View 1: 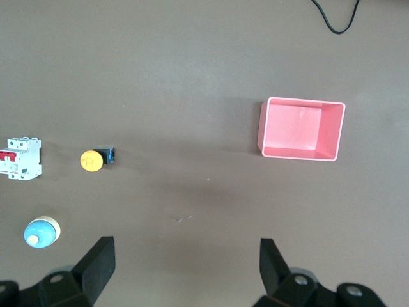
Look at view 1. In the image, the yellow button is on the left.
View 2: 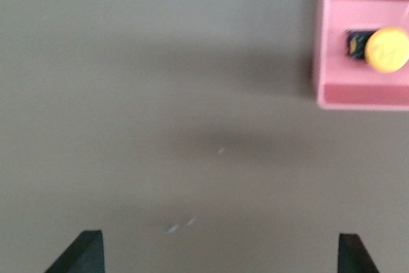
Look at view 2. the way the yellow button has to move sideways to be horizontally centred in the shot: left.
